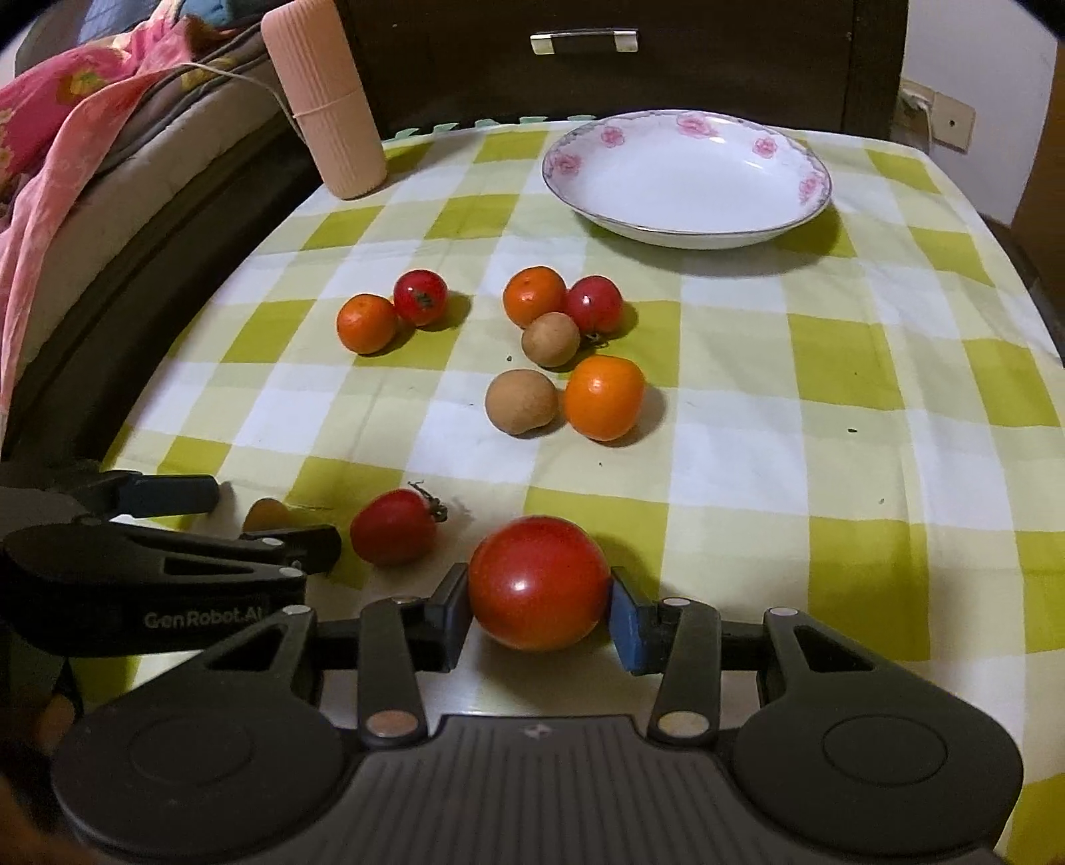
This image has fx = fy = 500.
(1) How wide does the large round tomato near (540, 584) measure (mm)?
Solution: 37 mm
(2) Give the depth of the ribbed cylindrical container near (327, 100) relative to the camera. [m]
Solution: 0.268 m
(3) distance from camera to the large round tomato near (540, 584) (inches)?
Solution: 4.7 in
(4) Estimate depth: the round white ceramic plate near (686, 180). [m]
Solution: 0.282 m
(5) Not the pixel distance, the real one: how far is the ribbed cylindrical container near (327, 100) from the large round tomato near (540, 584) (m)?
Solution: 0.365 m
